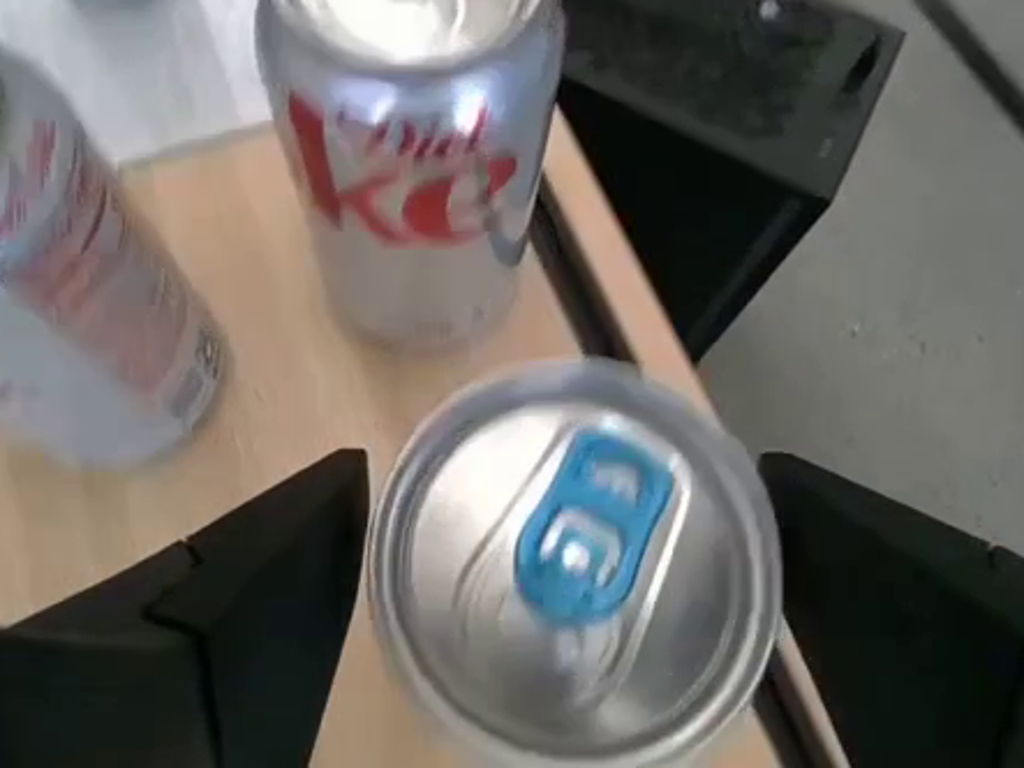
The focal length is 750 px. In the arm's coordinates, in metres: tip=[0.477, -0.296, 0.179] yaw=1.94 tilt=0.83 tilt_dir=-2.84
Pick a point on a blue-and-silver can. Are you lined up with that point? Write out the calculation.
Blue-and-silver can: pixel (569, 558)
Going straight down, the gripper lands at: (571, 483)
Error right in the picture ~ -0.004 m
Error up in the picture ~ -0.016 m
Picture right, in the arm's axes = (cos(yaw), sin(yaw)) = (cos(1.94), sin(1.94)) = (-0.361, 0.933)
Picture up, in the arm's axes = (-sin(yaw), cos(yaw)) = (-0.933, -0.361)
Move = error right * picture right + error up * picture up = -0.004 * (-0.361, 0.933) + (-0.016) * (-0.933, -0.361) = (0.016, 0.002) m
New position = tip + move = (0.477, -0.296) + (0.016, 0.002) = (0.493, -0.294) m
Length of the move = sqrt(0.016**2 + 0.002**2) = 0.016 m
Lined up (within 0.02 m)? 0.016 < 0.02, so yes
